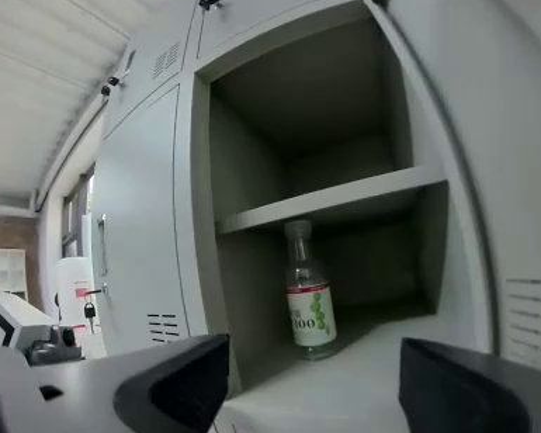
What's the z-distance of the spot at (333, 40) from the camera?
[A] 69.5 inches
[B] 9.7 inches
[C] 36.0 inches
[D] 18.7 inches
B

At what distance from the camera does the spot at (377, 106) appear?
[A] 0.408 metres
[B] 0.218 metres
A

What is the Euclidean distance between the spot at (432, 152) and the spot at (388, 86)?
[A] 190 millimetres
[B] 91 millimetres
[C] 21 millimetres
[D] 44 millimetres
A

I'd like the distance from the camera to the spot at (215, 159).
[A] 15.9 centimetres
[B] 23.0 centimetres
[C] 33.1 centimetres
C

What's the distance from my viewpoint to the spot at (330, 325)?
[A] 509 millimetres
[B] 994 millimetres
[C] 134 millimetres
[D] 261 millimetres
D

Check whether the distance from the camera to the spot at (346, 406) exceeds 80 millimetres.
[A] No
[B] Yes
B

